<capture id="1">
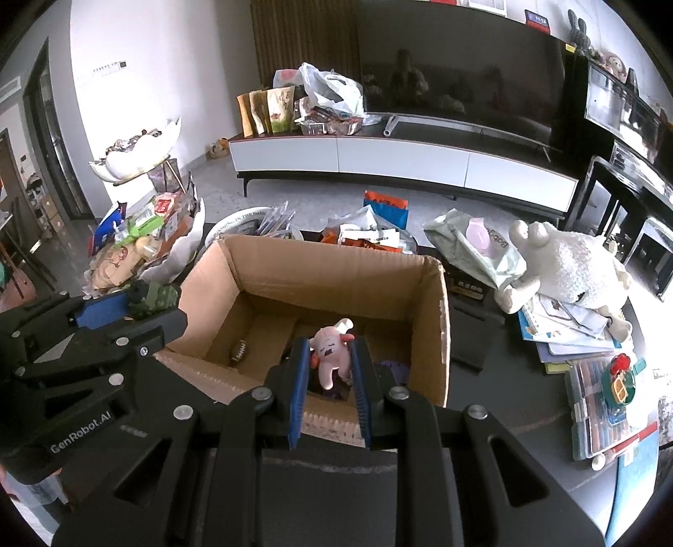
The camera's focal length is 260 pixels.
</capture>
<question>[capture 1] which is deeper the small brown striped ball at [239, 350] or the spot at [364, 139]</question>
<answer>the spot at [364, 139]</answer>
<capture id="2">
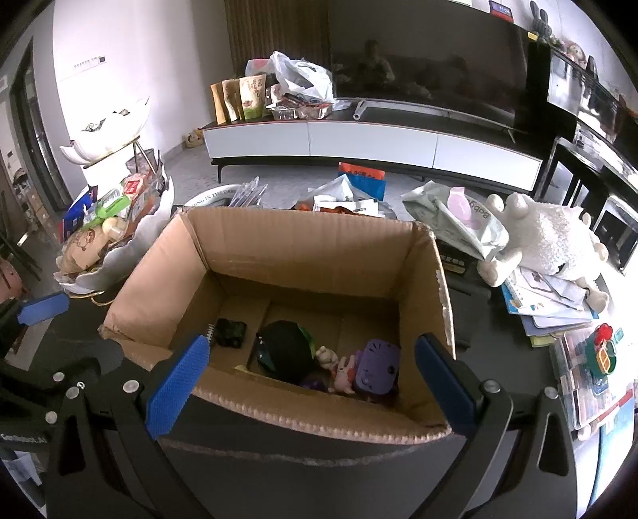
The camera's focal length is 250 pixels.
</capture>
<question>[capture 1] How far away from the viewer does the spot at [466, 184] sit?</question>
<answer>109cm</answer>
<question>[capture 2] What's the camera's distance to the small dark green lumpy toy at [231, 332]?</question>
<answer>25cm</answer>
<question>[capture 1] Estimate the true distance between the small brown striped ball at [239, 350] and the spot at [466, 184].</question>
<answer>123cm</answer>
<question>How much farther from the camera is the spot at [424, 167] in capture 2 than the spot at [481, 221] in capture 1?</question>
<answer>78cm</answer>
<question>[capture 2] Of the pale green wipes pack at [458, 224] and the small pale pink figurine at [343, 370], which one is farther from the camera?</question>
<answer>the pale green wipes pack</answer>
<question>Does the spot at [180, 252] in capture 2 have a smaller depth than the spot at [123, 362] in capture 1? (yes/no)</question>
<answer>no</answer>
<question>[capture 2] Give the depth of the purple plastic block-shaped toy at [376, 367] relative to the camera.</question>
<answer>21cm</answer>
